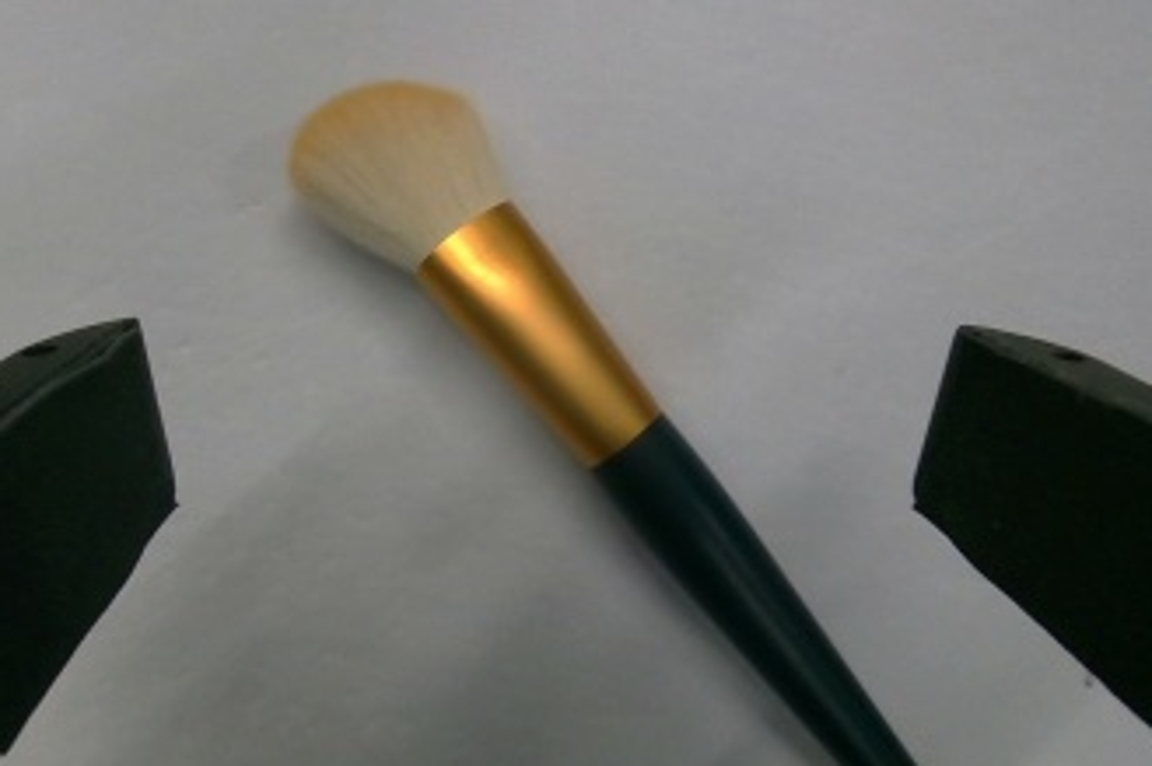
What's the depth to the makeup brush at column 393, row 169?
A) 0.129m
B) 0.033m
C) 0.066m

A)

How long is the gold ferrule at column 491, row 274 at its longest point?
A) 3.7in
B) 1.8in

B)

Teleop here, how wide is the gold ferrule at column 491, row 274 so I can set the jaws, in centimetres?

1.8cm.

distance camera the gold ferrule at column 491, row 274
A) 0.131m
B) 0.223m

A)

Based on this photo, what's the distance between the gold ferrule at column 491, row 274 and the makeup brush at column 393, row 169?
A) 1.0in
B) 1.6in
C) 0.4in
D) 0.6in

A)

